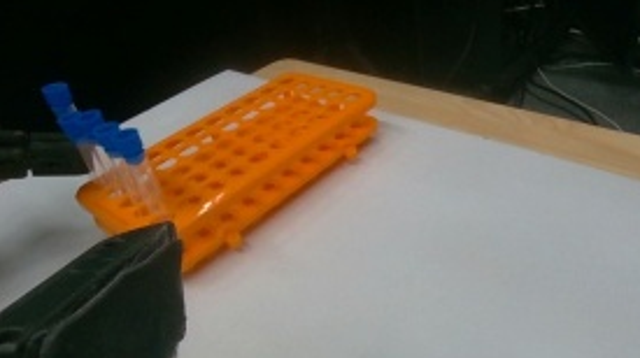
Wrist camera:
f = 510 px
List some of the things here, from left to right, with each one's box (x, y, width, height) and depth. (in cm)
orange test tube rack: [77, 72, 300, 200], 38.9 cm
clear tube with blue cap: [114, 128, 54, 91], 33.3 cm

